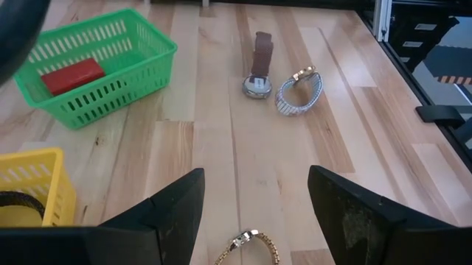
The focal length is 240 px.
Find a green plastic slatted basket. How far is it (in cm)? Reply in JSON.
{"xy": [115, 37], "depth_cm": 31.9}
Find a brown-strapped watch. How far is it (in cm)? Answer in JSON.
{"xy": [256, 84], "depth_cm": 31.5}
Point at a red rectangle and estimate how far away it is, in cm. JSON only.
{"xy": [64, 79], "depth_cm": 27.8}
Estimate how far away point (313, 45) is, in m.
0.40
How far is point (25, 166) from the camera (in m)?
0.18
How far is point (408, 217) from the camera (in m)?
0.06
